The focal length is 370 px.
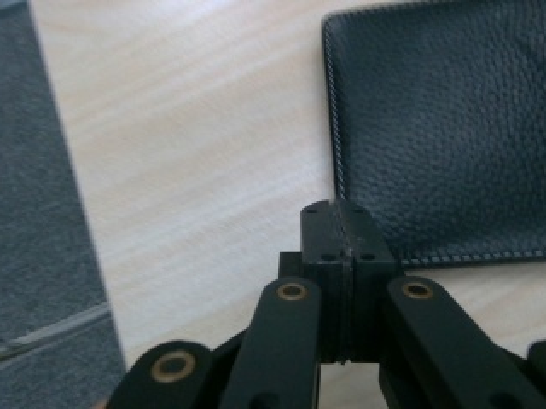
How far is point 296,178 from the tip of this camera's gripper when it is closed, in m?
0.030

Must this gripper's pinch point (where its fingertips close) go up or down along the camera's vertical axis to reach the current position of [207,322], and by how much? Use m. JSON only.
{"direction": "down", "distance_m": 0.032}

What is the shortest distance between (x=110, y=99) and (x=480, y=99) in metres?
0.145

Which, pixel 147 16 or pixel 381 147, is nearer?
pixel 381 147

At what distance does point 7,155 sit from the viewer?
868 millimetres

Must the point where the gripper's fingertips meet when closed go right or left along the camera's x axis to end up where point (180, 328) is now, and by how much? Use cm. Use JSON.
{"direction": "left", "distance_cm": 4.9}

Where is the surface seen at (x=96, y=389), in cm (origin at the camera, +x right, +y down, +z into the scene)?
(-31.9, 33.6, 69.4)

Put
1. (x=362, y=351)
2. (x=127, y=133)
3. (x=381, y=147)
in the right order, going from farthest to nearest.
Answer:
(x=127, y=133) > (x=381, y=147) > (x=362, y=351)

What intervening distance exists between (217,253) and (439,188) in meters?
0.080

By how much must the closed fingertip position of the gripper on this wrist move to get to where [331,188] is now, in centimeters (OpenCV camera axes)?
(0.3, -1.3, 2.0)

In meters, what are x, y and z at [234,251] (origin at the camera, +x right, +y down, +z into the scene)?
(-0.013, 0.016, 0.130)

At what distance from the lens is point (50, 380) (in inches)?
27.91

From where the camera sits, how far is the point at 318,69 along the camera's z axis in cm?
14.8

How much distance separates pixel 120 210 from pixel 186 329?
0.166 feet

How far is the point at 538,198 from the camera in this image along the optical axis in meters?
0.116

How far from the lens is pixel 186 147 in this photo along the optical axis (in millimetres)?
145

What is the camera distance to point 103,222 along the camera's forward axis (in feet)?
0.460

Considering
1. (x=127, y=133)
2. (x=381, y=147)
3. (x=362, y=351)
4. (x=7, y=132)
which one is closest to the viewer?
(x=362, y=351)

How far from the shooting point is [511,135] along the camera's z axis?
12.3cm

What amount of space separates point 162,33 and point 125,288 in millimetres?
109

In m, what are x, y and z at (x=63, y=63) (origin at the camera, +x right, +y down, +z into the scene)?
(-0.090, -0.061, 0.166)

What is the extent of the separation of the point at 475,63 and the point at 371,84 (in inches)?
1.58

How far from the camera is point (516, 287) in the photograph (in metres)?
0.112

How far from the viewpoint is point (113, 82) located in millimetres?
159

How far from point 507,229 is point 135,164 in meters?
0.135

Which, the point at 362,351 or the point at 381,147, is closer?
the point at 362,351
